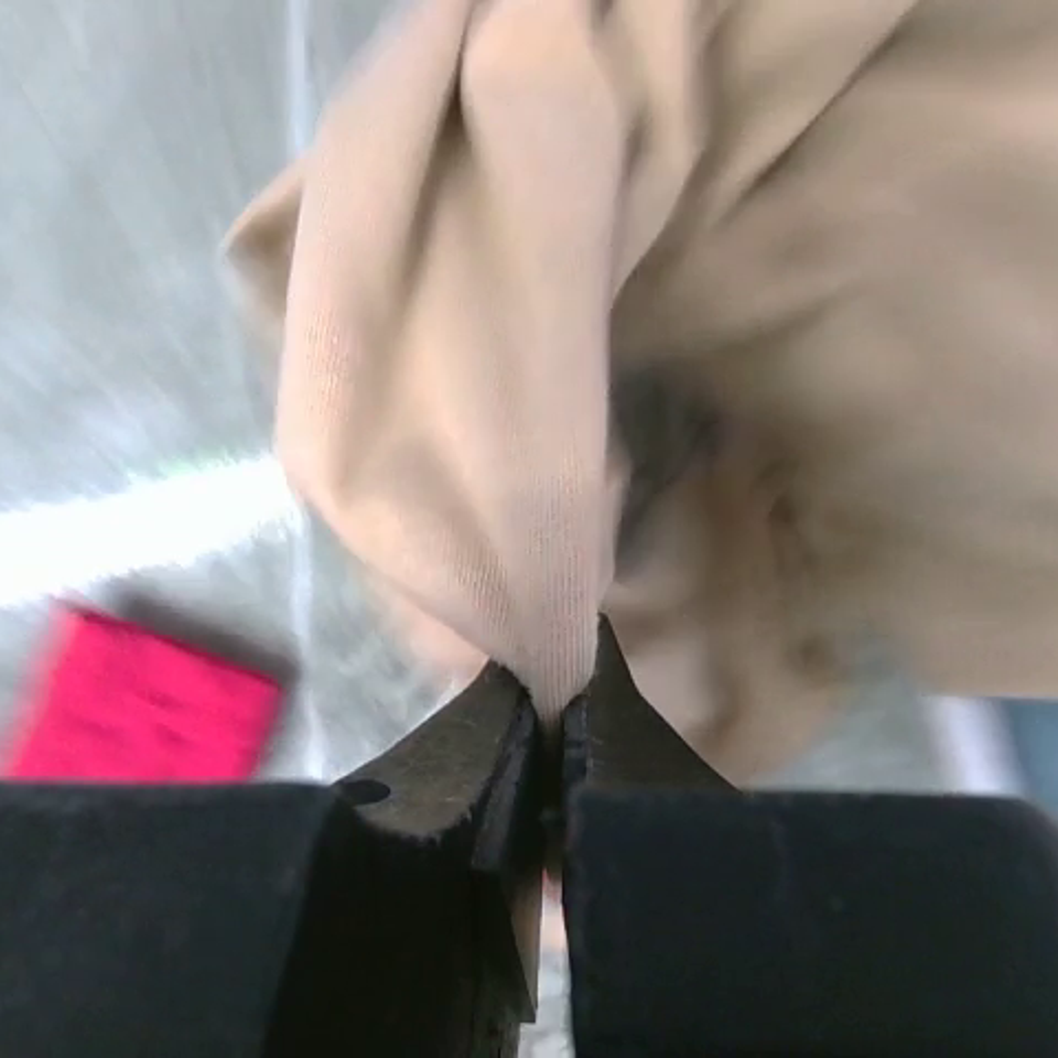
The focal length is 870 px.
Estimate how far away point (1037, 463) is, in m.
0.163
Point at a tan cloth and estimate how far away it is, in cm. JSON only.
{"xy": [957, 243], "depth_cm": 15.6}
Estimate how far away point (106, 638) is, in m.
0.231
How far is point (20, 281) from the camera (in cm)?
23.7
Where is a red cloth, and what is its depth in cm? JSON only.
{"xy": [133, 706], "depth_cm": 23.4}
